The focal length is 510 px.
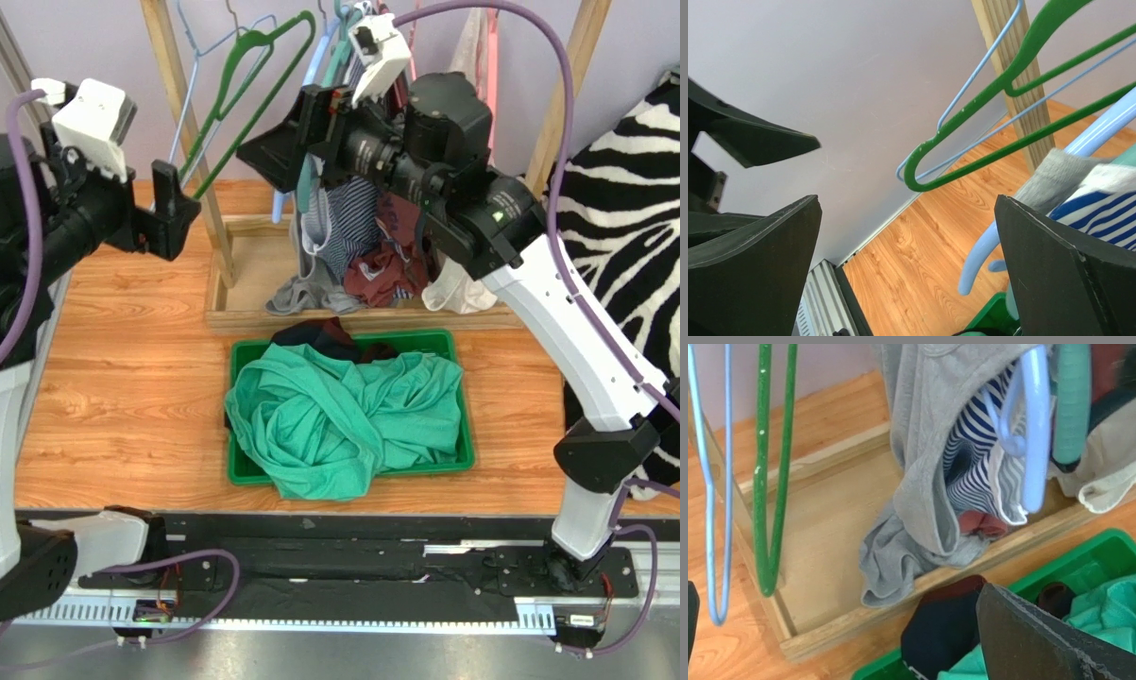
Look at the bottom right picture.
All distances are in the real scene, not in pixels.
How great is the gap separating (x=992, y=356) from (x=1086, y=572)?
1.549ft

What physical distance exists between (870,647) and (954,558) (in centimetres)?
14.8

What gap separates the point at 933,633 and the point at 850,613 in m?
0.100

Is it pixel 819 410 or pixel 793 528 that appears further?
pixel 819 410

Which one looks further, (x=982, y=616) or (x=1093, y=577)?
(x=1093, y=577)

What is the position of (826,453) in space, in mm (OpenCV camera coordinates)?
(-117, -78, 678)

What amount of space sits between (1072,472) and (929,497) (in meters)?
0.283

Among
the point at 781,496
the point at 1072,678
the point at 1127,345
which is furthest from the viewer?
the point at 781,496

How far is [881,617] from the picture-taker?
0.598 metres

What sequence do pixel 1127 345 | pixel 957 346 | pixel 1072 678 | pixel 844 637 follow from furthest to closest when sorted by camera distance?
pixel 844 637 → pixel 957 346 → pixel 1127 345 → pixel 1072 678

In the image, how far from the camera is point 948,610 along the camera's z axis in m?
0.551

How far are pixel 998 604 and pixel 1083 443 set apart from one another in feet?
0.522

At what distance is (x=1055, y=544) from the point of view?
0.673 m

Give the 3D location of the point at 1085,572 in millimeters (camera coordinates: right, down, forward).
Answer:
(214, 77, 663)

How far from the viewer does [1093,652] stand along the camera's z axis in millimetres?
98

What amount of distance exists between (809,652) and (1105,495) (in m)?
0.377

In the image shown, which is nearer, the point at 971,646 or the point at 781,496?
the point at 971,646

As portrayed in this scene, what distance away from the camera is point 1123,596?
1.814ft

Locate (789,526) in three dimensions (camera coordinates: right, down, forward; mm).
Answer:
(-167, 20, 672)

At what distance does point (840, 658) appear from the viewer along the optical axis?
0.596 metres

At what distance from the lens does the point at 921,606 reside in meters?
0.573

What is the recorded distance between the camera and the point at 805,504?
2.261 feet

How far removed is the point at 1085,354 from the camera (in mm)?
245
